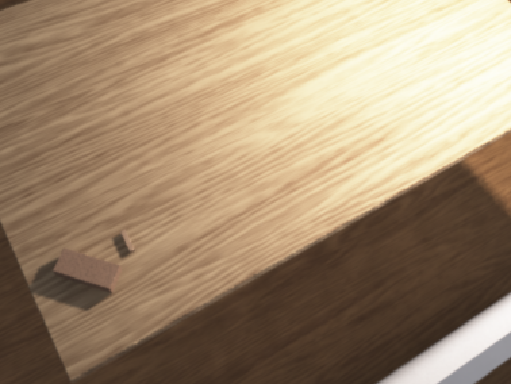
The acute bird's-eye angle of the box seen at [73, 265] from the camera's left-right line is 15 degrees.
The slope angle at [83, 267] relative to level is 0 degrees.
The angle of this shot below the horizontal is 62 degrees.
